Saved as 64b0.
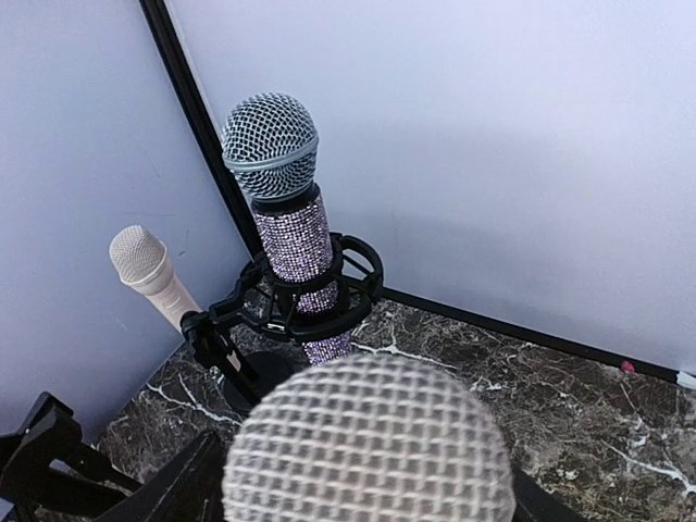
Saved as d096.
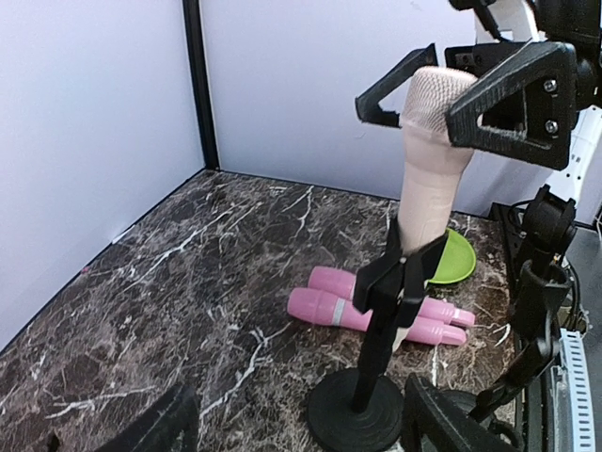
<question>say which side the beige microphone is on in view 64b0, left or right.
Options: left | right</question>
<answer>left</answer>
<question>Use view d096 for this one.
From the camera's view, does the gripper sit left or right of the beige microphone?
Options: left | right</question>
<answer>left</answer>
